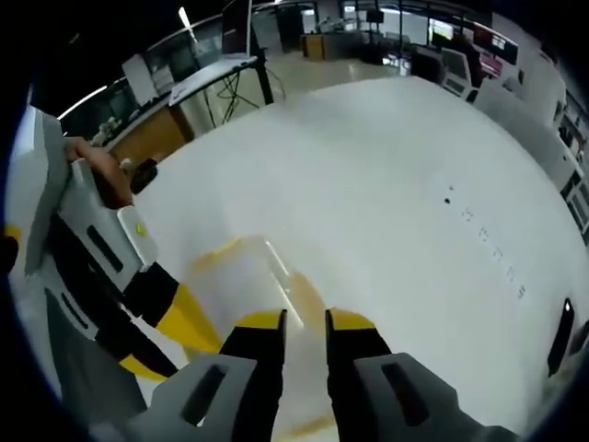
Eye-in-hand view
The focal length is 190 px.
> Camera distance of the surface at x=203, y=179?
13.5 inches.
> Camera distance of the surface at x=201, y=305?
8.4 inches.
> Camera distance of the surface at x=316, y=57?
128.8 inches.
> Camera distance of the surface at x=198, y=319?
3.1 inches.
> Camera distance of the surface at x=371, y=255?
8.7 inches.
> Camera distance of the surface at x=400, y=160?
11.7 inches.
